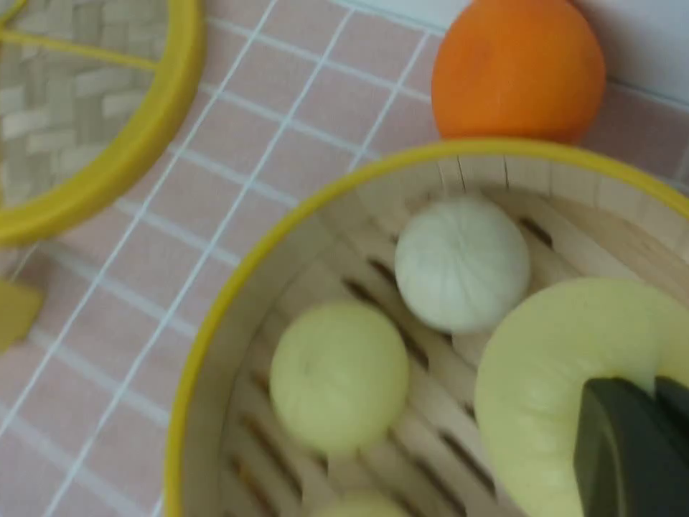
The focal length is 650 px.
How far away does the surface at (x=578, y=122) sit from the point where this was shot (centimetres)? Return JSON. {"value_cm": 26.7}
How far is the surface at (x=304, y=293) from where the picture was taken (centimetres)? Return JSON. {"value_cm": 29.2}
Checking: how far is the surface at (x=141, y=343) from my camera right now (centimetres)? Return JSON. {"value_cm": 34.2}
